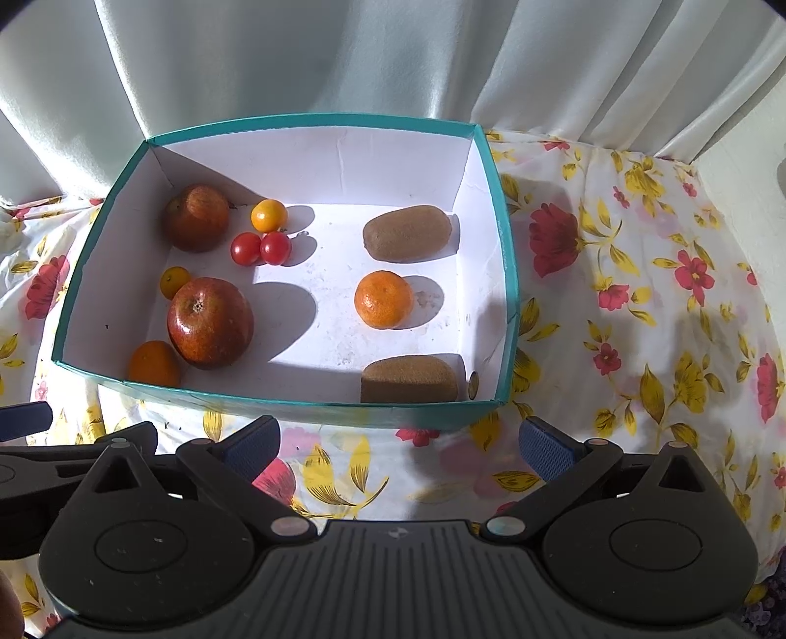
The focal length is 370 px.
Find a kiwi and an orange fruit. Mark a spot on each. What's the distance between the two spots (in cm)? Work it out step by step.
Kiwi: at (410, 234), depth: about 29.0 cm
Orange fruit: at (383, 296), depth: about 26.8 cm
Gap across the image: about 5.7 cm
Depth gap = 29.0 - 26.8 = 2.2 cm
Straight-line distance = sqrt(gap across the image^2 + depth gap^2) = sqrt(5.7^2 + 2.2^2) = 6.1 cm
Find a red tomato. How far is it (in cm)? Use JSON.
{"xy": [276, 247], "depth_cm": 29.3}
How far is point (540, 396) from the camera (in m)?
0.279
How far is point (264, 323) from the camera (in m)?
0.290
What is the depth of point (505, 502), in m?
0.250
